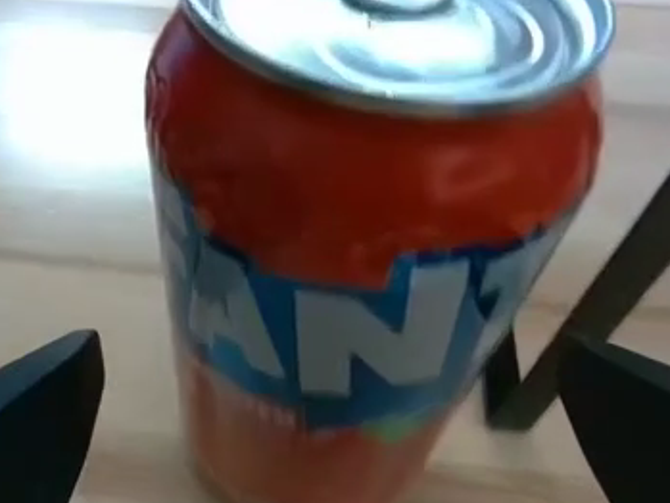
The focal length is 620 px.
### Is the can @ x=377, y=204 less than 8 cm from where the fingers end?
Yes.

